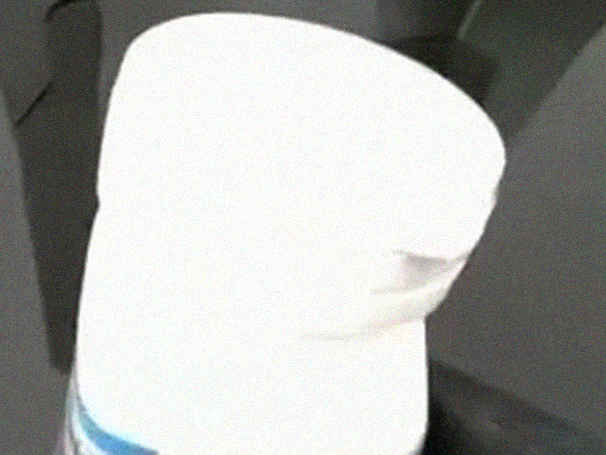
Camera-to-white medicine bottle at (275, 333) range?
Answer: Around 8.6 cm.
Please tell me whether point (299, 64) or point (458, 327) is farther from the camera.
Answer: Point (458, 327).
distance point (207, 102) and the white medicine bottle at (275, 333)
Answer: Around 2.5 cm.
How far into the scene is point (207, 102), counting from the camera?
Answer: Around 9.3 cm.
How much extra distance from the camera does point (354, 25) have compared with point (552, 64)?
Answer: Around 17.4 cm.
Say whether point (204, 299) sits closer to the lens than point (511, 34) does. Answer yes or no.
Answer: Yes.
